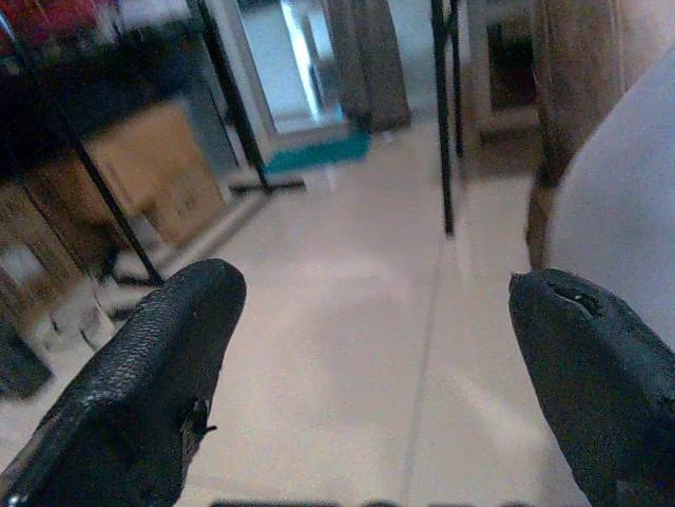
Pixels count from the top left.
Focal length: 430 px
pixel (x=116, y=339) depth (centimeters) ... 6.5
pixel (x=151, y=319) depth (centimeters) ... 6.7
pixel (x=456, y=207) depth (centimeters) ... 122.2
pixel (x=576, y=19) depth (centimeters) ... 45.8
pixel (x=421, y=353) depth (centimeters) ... 82.2
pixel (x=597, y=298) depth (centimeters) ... 7.3
